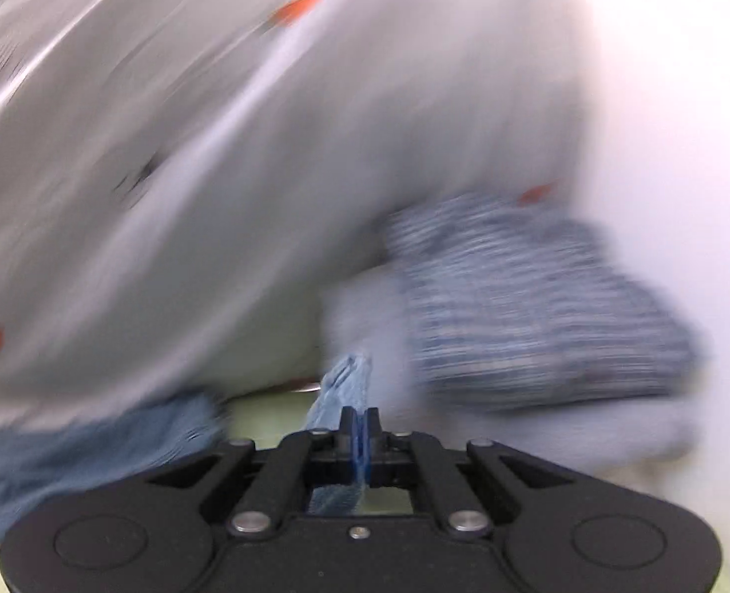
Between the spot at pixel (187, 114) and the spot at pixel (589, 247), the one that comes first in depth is the spot at pixel (187, 114).
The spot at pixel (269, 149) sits 13.0 in from the camera.
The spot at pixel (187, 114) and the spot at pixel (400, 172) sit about 9.3 in from each other.
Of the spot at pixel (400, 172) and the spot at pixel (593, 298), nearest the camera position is the spot at pixel (593, 298).
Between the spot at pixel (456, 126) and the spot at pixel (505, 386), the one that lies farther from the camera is the spot at pixel (456, 126).
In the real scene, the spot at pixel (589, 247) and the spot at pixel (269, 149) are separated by 13.8 in, point to point.
